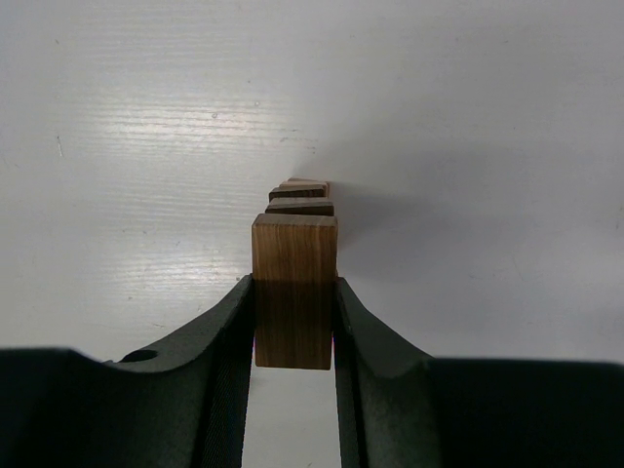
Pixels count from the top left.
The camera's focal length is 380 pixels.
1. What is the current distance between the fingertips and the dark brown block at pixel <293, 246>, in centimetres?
about 1.8 centimetres
